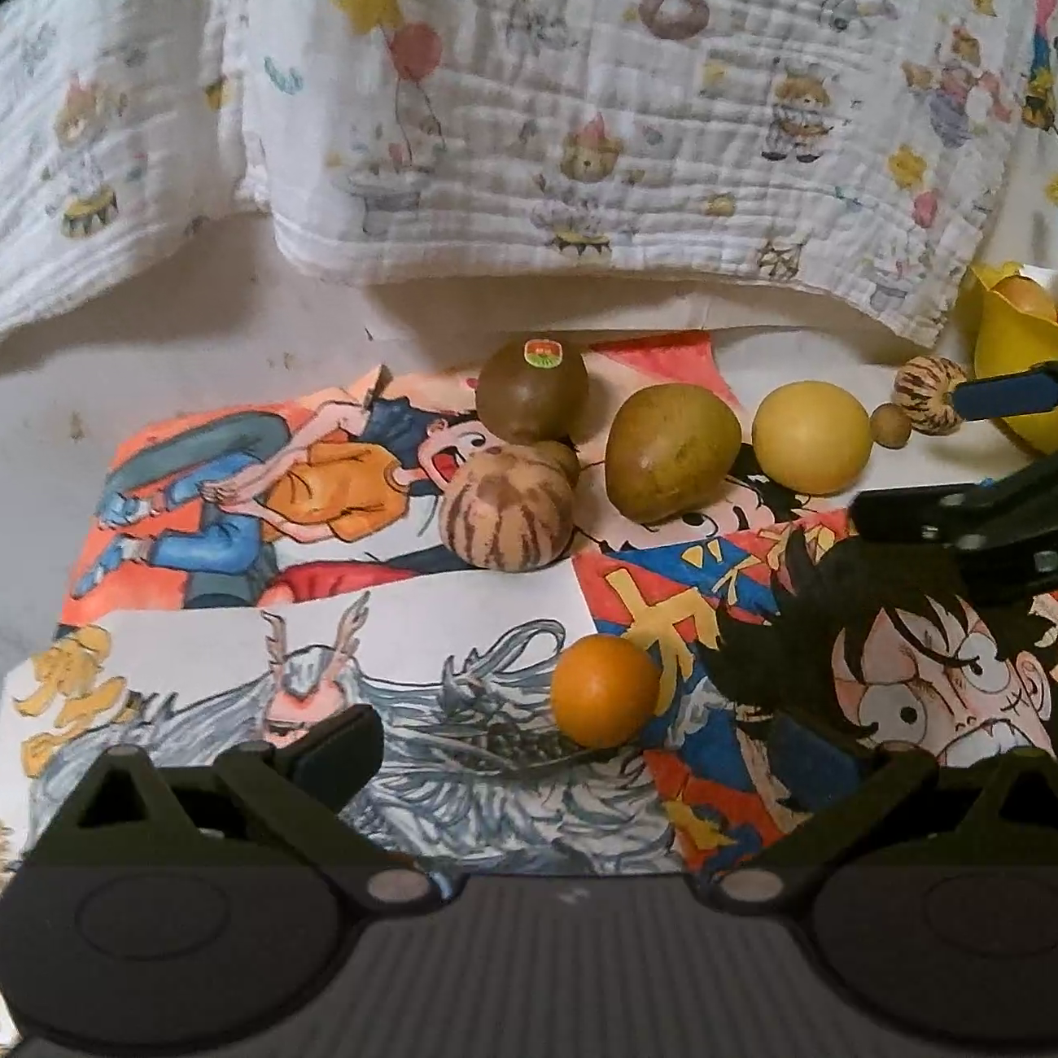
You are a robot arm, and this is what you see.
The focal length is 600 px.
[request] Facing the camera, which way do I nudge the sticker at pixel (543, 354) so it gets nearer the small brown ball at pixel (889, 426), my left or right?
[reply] Left
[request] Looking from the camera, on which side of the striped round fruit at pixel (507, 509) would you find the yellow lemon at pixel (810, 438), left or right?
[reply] Right
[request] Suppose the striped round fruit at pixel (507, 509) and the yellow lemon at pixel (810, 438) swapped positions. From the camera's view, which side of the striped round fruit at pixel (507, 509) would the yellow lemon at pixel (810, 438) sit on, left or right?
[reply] Left
